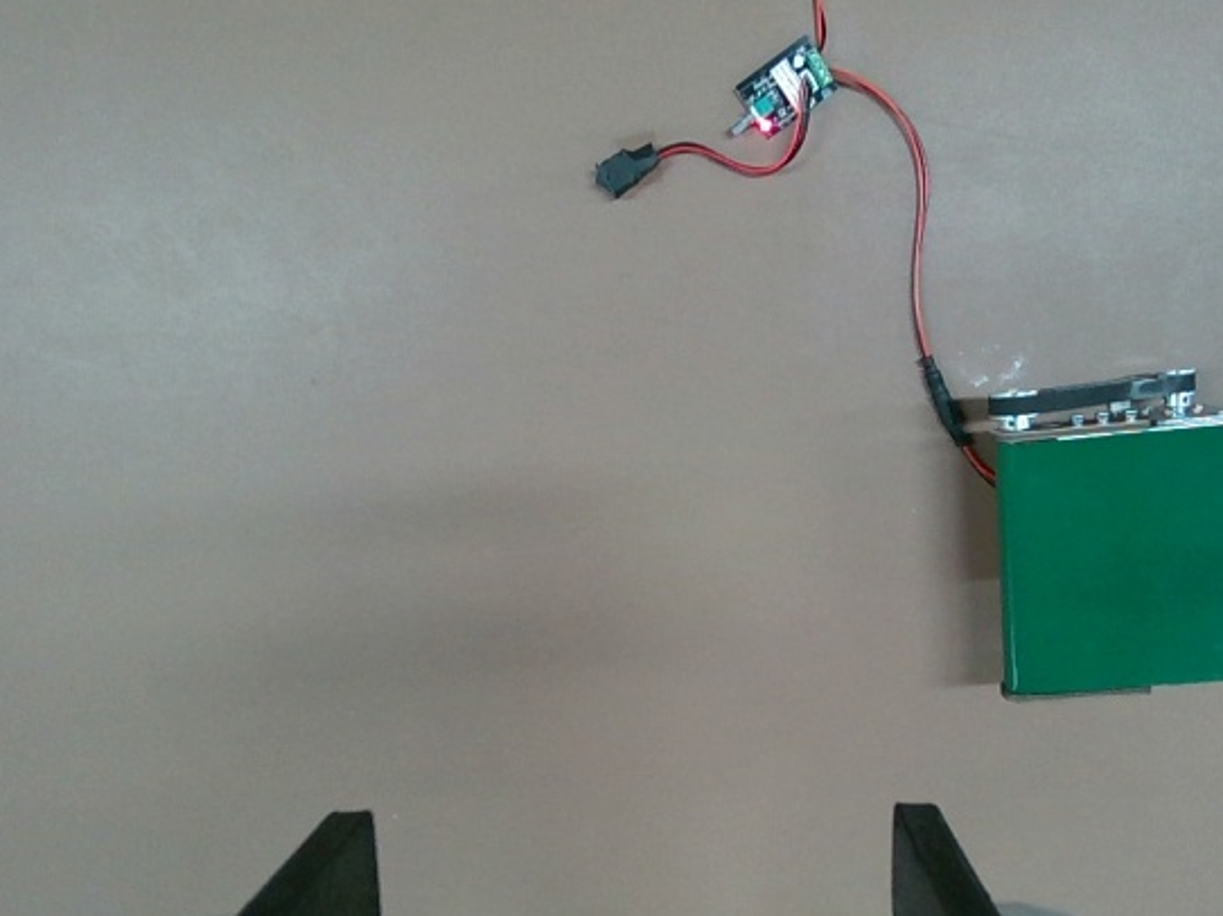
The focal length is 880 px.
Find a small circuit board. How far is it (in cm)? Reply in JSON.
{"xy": [770, 93], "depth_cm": 50.7}
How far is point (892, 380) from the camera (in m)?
0.542
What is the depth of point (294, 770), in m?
0.622
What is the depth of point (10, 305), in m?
0.568
